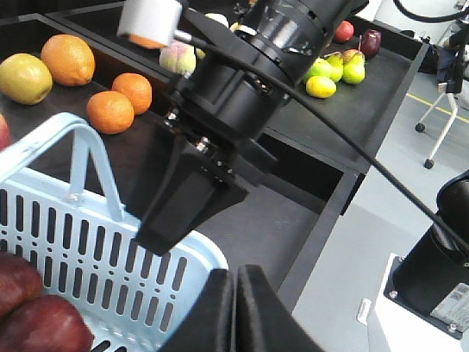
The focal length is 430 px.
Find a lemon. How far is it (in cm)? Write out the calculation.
Pixel: (22, 77)
Edge pixels: (7, 96), (41, 61)
Span in pixels = √((41 - 7)² + (96 - 61)²) = 49 px
Physical span ≈ 7.9 cm
Depth = focal length · physical span / span in pixels = 430 · 7.9 / 49 = 69.3 cm
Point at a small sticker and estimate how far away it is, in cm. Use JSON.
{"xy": [463, 306], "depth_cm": 45.9}
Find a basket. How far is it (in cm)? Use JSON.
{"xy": [134, 295], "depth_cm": 45.0}
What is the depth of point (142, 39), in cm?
26.4
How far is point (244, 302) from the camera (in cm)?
9.7
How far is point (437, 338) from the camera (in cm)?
47.1
